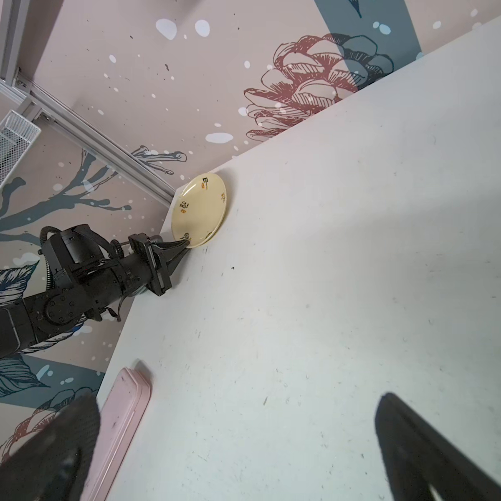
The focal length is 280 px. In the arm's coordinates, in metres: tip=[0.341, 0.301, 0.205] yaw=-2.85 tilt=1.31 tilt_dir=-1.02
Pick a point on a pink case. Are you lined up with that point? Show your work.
Pink case: at (120, 413)
Going straight down, the gripper lands at: (421, 462)
Offset right in the picture ~ -0.389 m
Offset up in the picture ~ 0.088 m
Picture right, in the arm's axes = (cos(yaw), sin(yaw)) = (cos(-2.85), sin(-2.85)) = (-0.958, -0.287)
Picture up, in the arm's axes = (-sin(yaw), cos(yaw)) = (0.287, -0.958)
Move = offset right * picture right + offset up * picture up = -0.389 * (-0.958, -0.287) + 0.088 * (0.287, -0.958) = (0.398, 0.027) m
New position = tip + move = (0.341, 0.301) + (0.398, 0.027) = (0.739, 0.328) m
Distance to move = sqrt(0.398**2 + 0.027**2) = 0.399 m
Lined up (within 0.02 m)? 0.399 >= 0.02, so no
